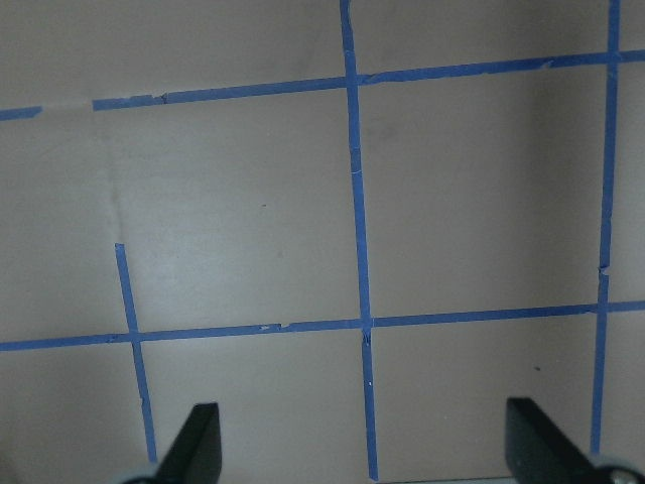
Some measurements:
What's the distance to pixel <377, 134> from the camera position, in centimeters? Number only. 45.0
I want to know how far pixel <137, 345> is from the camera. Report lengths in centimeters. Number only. 50.6
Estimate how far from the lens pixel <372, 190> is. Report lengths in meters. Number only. 0.461
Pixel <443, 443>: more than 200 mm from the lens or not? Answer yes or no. yes
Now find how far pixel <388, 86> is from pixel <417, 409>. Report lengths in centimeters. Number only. 33.8
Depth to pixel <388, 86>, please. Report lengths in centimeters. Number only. 44.0
